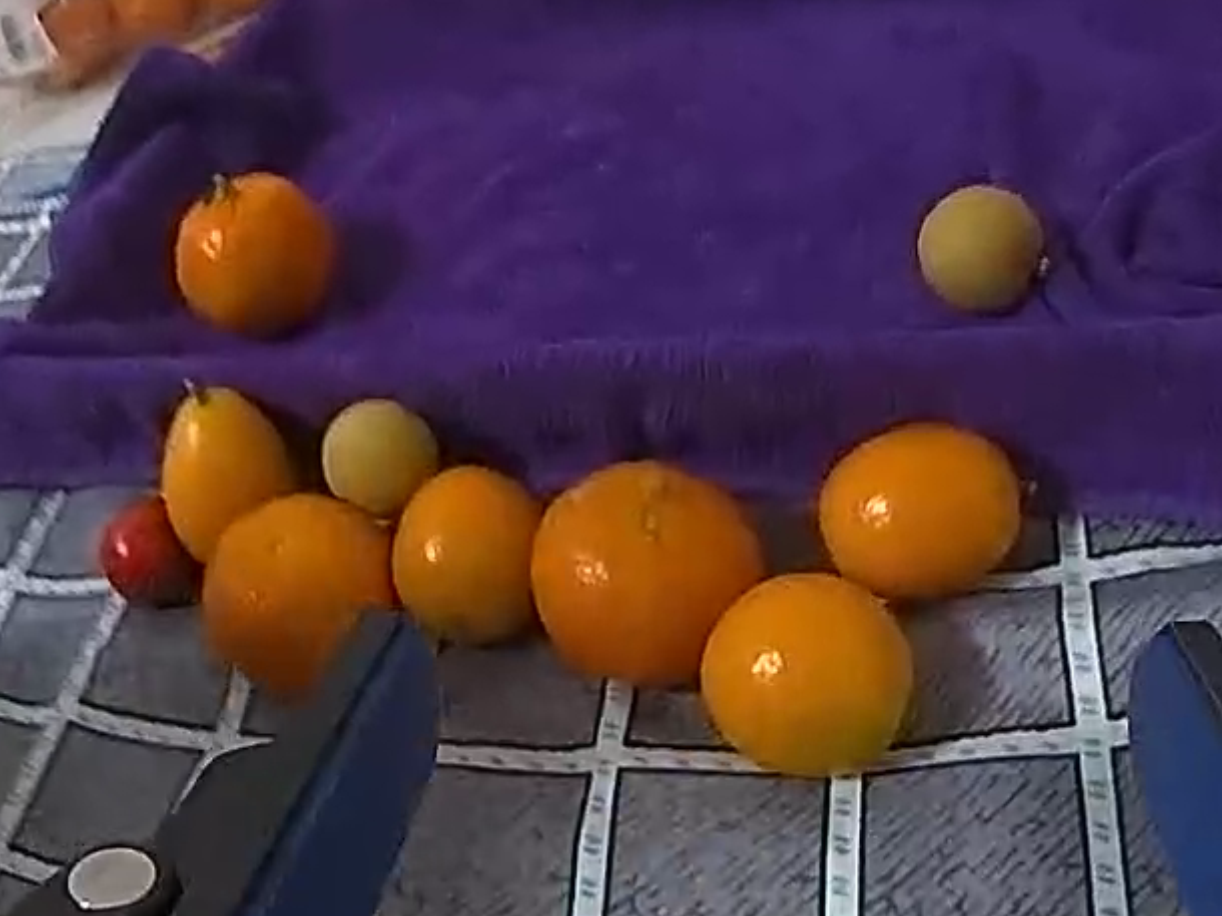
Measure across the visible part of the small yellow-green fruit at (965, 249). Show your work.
True size ≈ 2.7 cm
Opposite edges: (918, 249), (1044, 249)
Size in pixels = 1044 − 918 = 126 px
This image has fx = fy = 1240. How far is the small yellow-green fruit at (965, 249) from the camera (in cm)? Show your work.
Distance from the camera = focal length × true size ÷ size in pixels = 1240 × 2.7 ÷ 126 = 26.6 cm
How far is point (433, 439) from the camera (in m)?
0.245
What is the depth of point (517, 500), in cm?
23.2
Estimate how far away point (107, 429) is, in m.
0.270
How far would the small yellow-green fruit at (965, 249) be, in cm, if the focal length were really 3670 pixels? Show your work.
Distance from the camera = focal length × true size ÷ size in pixels = 3670 × 2.7 ÷ 126 = 78.6 cm
